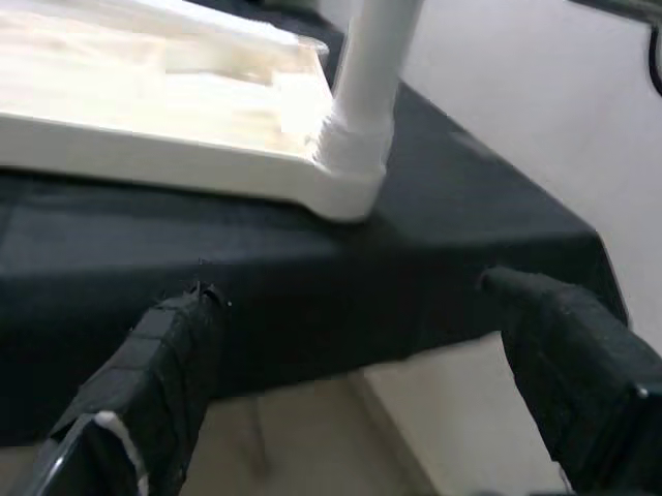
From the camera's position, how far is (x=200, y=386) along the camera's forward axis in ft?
0.28

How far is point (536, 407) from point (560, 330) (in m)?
0.02

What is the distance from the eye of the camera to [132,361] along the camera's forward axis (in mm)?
68

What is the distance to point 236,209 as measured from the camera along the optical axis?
0.771 feet

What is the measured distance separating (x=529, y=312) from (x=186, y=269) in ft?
0.51

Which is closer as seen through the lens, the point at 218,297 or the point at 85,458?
the point at 85,458

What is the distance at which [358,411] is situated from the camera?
3.045ft

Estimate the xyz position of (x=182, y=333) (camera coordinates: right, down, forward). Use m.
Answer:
(-0.028, 0.016, 0.078)

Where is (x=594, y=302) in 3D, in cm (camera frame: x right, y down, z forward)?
(4.7, 1.0, 7.5)

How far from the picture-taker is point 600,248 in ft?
1.07

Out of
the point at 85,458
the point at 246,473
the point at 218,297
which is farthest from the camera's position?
the point at 246,473

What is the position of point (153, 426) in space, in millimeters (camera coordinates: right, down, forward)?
(-29, 29, 68)

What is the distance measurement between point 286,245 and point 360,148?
2.76 inches

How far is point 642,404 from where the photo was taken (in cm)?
5.8

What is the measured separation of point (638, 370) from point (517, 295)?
0.093 ft

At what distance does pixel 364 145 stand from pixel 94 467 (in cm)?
20.7

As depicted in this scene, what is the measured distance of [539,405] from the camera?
0.08 meters

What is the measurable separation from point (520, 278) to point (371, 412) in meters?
0.91

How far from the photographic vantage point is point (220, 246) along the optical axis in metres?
0.21

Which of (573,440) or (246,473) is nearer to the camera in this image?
(573,440)

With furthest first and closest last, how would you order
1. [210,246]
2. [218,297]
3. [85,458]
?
1. [210,246]
2. [218,297]
3. [85,458]

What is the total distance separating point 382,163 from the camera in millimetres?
251
